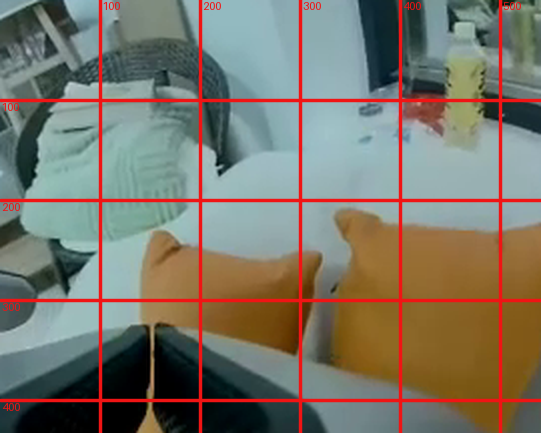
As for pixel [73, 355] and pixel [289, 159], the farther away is pixel [289, 159].
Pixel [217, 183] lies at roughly 40.8 cm from the camera.
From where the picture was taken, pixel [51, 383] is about 5.9 cm away.
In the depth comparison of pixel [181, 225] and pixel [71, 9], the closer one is pixel [181, 225].
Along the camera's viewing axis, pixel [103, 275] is 38.8 cm out.
